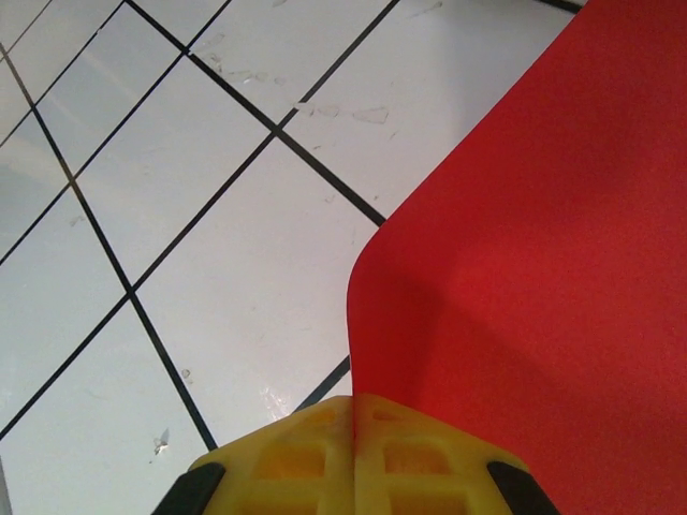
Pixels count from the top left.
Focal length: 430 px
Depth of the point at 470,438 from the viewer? About 0.071 m
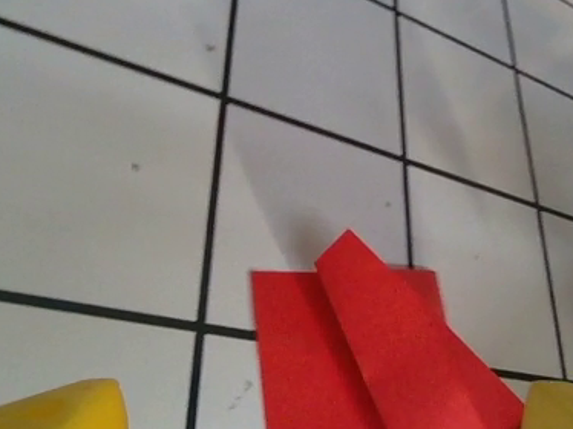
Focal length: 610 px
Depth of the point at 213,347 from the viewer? About 0.221 m
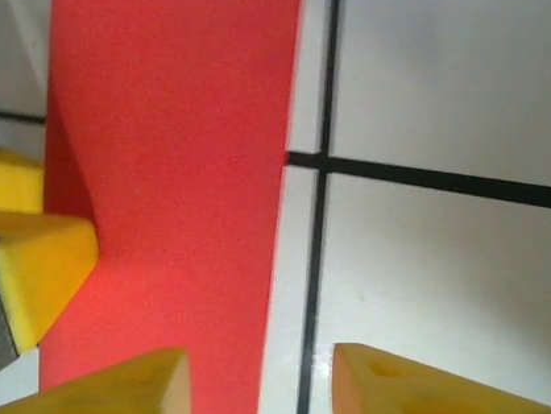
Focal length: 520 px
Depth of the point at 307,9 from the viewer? About 0.123 m
